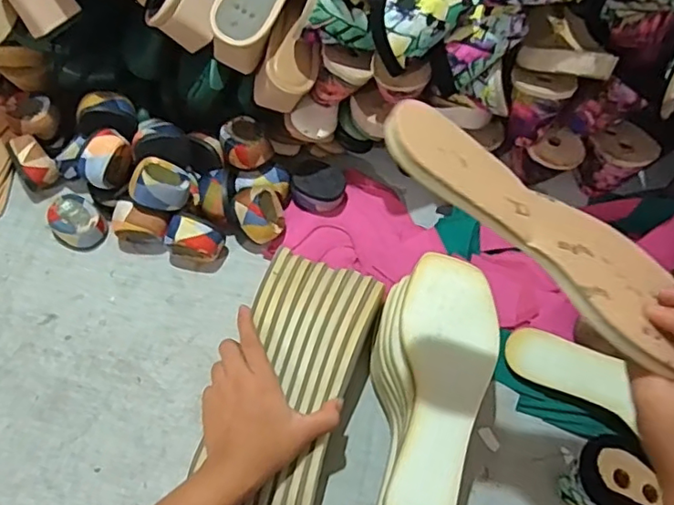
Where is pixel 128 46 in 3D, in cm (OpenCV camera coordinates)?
(-22.8, -22.5, 61.8)

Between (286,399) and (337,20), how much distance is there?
1.120ft

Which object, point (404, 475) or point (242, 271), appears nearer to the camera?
point (404, 475)

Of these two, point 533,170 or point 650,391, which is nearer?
point 650,391

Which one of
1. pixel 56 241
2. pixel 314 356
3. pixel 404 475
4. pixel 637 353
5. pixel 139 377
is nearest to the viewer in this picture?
pixel 637 353

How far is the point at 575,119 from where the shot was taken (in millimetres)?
638

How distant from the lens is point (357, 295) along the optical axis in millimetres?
550

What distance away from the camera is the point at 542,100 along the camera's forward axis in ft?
1.869

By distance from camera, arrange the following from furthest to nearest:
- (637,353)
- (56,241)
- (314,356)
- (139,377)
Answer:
(56,241)
(139,377)
(314,356)
(637,353)

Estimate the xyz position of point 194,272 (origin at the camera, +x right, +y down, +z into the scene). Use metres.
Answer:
(-0.159, 0.022, 0.638)

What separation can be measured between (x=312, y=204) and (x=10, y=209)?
0.355 meters

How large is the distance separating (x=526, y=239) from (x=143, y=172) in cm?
40.8

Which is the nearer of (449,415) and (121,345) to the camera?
(449,415)

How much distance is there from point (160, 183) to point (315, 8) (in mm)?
235

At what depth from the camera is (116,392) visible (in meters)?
0.565

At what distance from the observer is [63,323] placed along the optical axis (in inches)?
23.36

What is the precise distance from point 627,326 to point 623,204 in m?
0.414

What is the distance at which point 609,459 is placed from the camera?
0.497 m

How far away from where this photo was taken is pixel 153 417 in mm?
558

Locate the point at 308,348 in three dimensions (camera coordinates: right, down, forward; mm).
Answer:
(-26, 87, 523)

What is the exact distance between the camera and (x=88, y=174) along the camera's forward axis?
60.7 centimetres

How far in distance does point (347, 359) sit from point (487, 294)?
14.0 cm

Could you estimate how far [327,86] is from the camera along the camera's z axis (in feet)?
1.953
